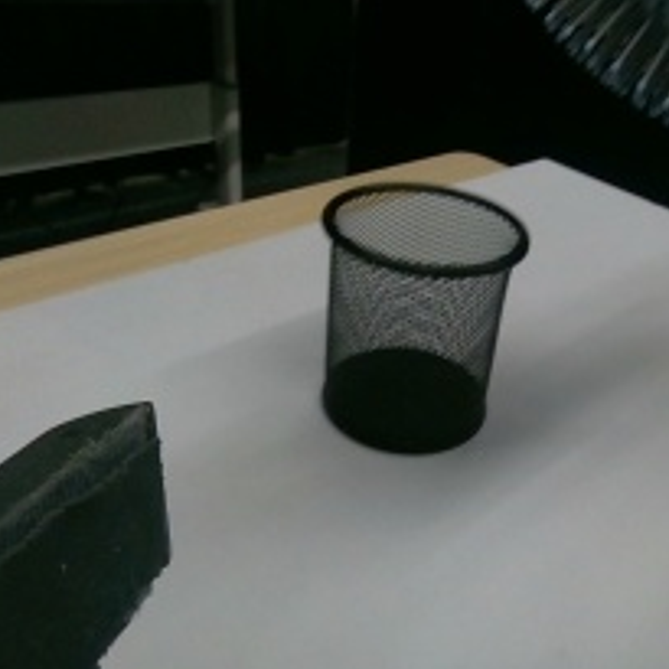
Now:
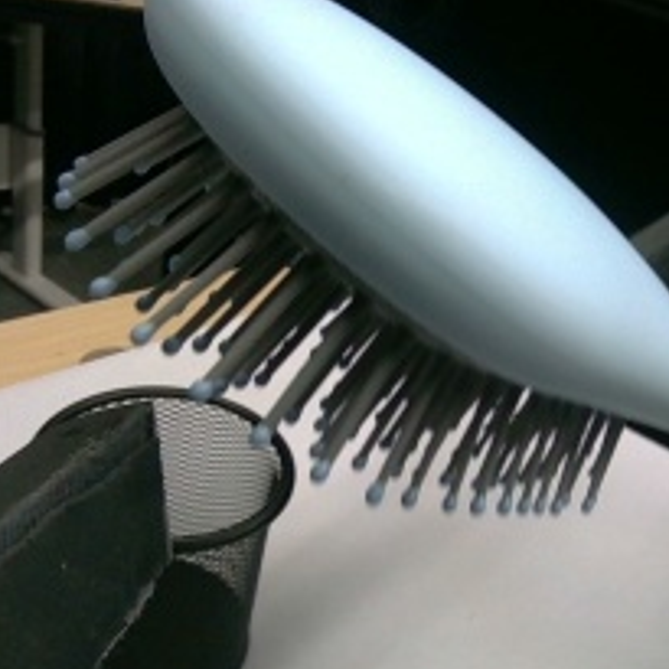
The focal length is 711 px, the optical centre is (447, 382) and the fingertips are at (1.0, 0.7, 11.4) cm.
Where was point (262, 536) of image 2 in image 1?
[504, 280]
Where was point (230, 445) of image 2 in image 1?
[467, 219]
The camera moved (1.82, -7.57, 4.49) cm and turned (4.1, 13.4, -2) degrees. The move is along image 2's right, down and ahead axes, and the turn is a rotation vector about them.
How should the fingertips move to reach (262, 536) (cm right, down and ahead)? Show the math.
Same point in image 1: (504, 280)
Lens distortion: small
Without the rotation = (504, 280) rotated by (-4.1, -13.4, 2) degrees = (340, 330)
Disparity in y = 330 − 536 = -206 px
Pixels from centre = 330 − 382 = -52 px
Depth = (focal length × move down − pixels from centre × move ahead) / disparity = (711 × (-7.57) − (-52) × 4.49) / (-206) = (-5382.27 − (-233.48)) / (-206) = -5148.79 / (-206) = 25.0 cm
Right of the camera = (x − centre x) × depth / focal length = (262 − 447) × 25.0 / 711 = -6.5 cm
Down from the camera = (y − centre y) × depth / focal length = (536 − 382) × 25.0 / 711 = 5.4 cm
Offset = (right, down, depth) − fingertips = (-6.5, 5.4, 25.0) − (1.0, 0.7, 11.4) = (-7.5, 4.7, 13.6) cm
Between the fingers? no
